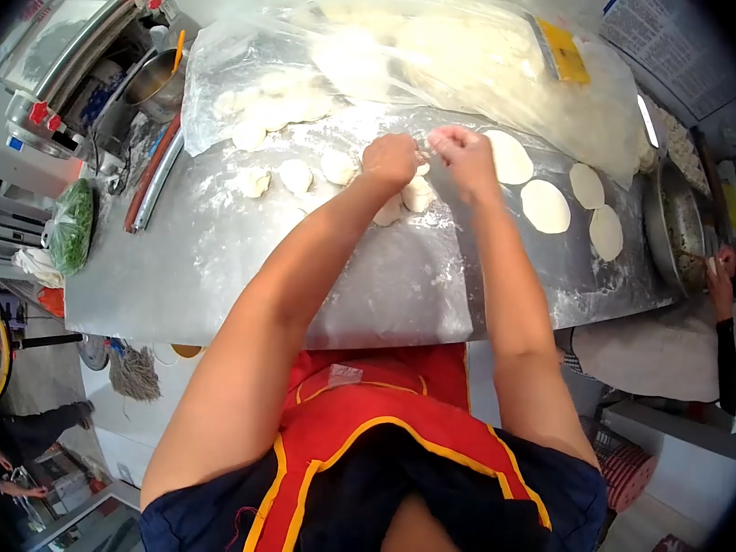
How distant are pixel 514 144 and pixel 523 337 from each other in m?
0.392

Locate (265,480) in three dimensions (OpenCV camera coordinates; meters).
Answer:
(-0.069, 0.139, 0.145)

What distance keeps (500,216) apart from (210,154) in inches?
19.30

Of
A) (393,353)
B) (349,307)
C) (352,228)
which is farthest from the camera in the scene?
(393,353)

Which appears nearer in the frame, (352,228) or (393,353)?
(352,228)

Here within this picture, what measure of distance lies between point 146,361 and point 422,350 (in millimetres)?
1438

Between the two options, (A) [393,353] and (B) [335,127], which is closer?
(B) [335,127]

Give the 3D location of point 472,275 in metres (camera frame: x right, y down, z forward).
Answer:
(0.170, -0.001, 0.438)

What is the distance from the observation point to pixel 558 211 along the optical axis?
459mm

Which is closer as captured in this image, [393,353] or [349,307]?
[349,307]

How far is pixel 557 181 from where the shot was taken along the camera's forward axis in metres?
0.464

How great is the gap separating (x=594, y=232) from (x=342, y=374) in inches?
22.79

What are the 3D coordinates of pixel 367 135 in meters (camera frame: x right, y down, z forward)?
(0.001, -0.245, 0.451)

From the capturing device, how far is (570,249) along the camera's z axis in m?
0.453

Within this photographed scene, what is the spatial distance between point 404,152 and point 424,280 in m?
0.195

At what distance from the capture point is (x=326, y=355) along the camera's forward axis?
51.5 centimetres

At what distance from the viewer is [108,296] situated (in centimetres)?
39.6

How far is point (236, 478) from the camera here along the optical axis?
133mm

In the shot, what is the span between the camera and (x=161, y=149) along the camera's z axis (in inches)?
15.85

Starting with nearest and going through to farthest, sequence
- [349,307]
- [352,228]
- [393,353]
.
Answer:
[352,228], [349,307], [393,353]

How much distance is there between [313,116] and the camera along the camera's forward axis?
1.442 feet

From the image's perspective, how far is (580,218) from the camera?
1.513ft

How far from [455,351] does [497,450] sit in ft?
1.128
